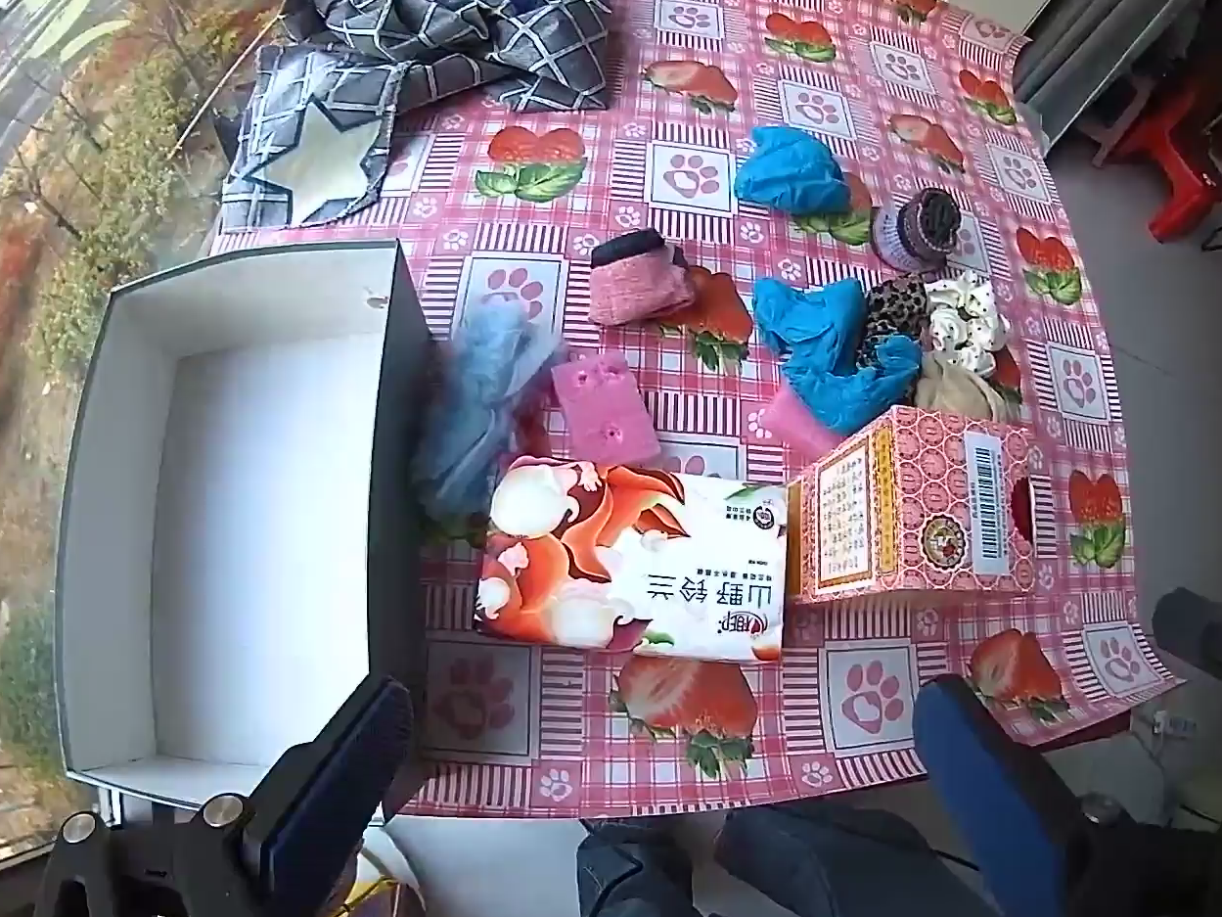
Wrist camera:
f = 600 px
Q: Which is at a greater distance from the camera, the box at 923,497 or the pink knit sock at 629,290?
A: That would be the pink knit sock.
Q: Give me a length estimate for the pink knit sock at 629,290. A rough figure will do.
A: 62 mm.
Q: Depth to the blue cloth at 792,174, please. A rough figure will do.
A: Depth: 373 mm.
